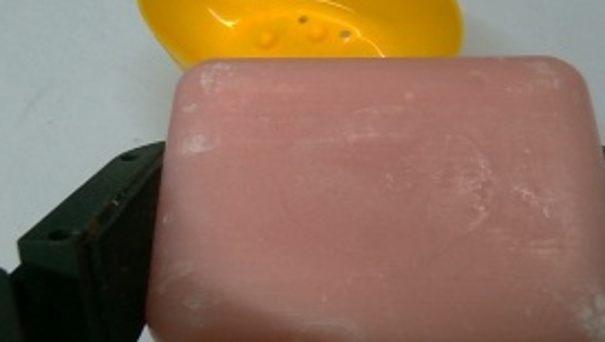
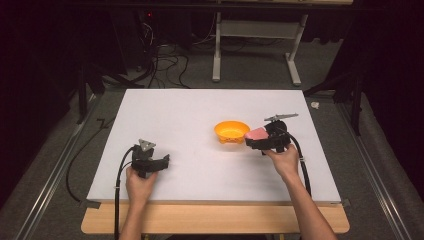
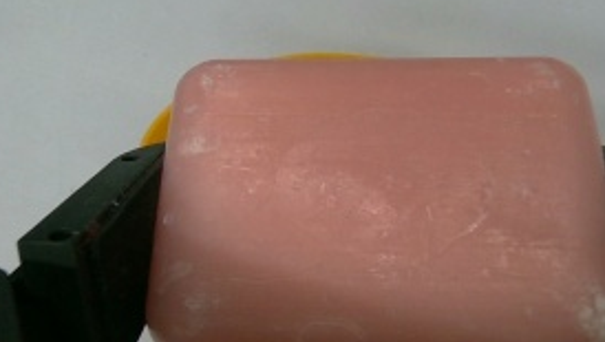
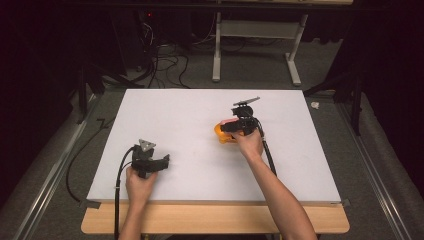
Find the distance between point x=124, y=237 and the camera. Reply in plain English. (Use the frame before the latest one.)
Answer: Its depth is about 74 mm.
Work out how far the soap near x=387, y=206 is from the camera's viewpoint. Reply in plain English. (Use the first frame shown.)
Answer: Roughly 72 mm from the viewpoint.
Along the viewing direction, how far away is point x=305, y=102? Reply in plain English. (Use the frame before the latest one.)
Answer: 79 mm, roughly.
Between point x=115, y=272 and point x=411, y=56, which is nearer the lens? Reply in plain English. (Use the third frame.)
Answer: Going with point x=115, y=272.
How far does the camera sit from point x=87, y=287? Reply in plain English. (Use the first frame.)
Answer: Estimated at 67 mm.
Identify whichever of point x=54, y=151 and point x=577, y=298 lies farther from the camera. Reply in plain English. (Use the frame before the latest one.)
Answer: Point x=54, y=151 is further.
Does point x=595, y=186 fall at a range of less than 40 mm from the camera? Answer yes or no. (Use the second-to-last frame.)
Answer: no
